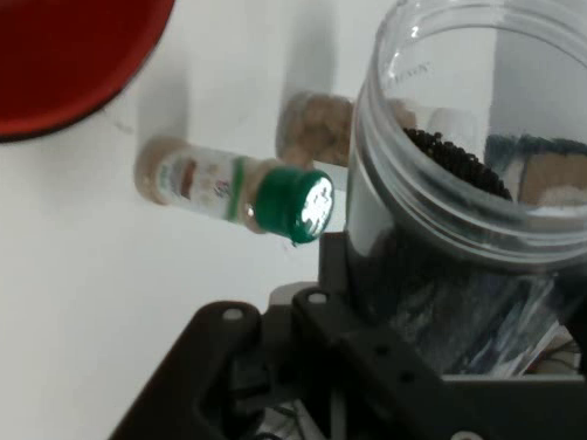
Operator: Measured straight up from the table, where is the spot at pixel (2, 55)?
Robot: Its height is 29 millimetres.
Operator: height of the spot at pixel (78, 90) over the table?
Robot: It's 57 millimetres up.
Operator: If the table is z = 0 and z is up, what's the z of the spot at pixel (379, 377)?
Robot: It's 230 millimetres up.
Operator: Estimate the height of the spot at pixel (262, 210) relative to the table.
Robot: It's 82 millimetres up.
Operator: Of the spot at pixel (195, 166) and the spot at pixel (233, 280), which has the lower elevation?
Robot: It's the spot at pixel (233, 280).
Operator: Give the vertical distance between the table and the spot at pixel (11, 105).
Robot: It's 52 millimetres up.
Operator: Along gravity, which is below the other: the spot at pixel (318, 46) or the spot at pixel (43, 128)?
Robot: The spot at pixel (318, 46) is lower.
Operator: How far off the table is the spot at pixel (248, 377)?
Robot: Its height is 199 millimetres.
